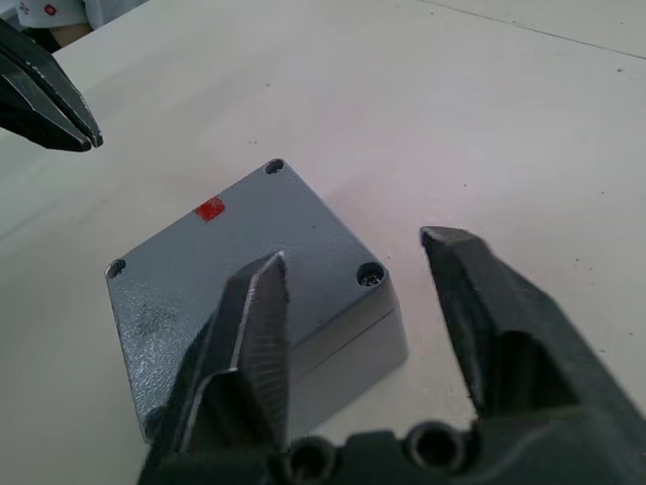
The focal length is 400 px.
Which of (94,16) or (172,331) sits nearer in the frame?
(172,331)

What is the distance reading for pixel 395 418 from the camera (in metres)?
0.127

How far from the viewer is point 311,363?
0.104 metres

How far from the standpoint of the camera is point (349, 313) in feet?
0.329

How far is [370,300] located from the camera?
103mm

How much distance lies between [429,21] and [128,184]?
0.243 metres

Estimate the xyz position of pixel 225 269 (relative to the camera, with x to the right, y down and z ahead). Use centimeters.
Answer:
(-2.8, 0.9, 11.5)

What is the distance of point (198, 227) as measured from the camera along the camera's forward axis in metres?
0.131

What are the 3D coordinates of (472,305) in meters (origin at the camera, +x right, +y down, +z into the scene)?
(0.026, 0.011, 0.068)

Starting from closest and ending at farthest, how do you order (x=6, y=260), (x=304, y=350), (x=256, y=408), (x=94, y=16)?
(x=256, y=408)
(x=304, y=350)
(x=6, y=260)
(x=94, y=16)

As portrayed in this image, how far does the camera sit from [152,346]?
108 millimetres

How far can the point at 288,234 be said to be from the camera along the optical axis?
120 mm

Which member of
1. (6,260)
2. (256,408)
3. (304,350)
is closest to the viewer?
(256,408)

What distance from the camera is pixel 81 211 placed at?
0.767 ft

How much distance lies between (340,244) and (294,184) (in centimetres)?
3.2

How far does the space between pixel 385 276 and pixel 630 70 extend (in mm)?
216

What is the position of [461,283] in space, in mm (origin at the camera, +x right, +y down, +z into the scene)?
(26, 8, 73)

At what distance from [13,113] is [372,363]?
14.4 cm

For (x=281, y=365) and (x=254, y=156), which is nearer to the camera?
(x=281, y=365)

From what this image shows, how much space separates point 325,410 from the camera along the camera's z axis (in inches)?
4.91

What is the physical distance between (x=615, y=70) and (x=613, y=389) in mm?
230

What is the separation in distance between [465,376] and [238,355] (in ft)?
0.141
